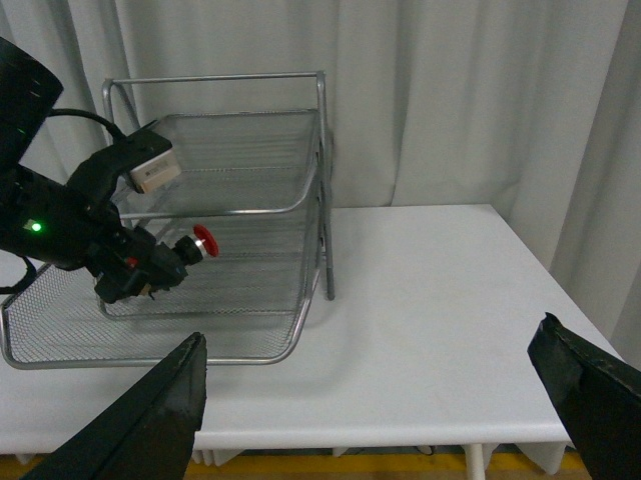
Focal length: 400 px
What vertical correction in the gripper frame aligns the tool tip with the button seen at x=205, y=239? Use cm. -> down by 12.1
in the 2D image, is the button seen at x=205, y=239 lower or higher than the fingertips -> higher
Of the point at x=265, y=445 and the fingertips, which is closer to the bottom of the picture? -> the point at x=265, y=445
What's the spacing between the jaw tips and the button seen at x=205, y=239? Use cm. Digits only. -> 31.4
